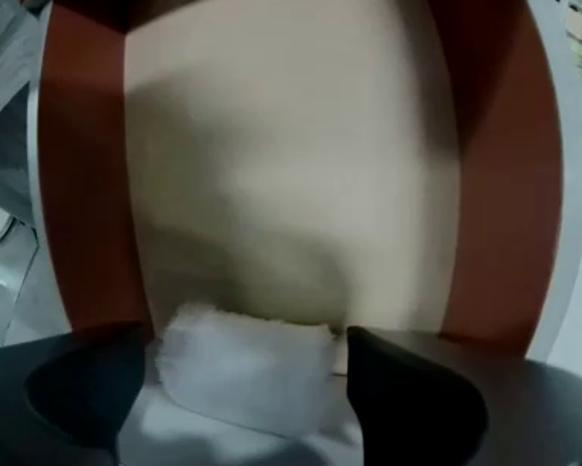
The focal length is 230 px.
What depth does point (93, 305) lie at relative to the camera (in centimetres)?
8.9

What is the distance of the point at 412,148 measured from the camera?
91mm

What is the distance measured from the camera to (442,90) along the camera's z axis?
0.271ft

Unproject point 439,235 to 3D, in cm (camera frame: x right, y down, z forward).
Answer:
(6.7, 0.2, 9.8)

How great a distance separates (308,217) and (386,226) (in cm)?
3.5

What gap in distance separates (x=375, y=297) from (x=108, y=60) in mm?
197

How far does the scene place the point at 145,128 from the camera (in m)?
0.10

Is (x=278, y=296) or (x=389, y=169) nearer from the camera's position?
(x=389, y=169)

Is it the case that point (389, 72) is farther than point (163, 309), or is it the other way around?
point (163, 309)

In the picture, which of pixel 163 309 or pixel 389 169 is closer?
pixel 389 169

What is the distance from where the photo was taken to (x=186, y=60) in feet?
0.30

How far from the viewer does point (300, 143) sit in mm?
97

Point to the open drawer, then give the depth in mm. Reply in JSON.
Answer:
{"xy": [84, 166], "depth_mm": 82}

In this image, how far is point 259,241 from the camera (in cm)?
11.0

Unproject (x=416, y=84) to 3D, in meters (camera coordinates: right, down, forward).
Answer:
(0.057, -0.062, 0.084)

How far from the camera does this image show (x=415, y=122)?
88mm

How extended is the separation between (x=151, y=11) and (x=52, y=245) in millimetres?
150

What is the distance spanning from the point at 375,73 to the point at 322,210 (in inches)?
2.56
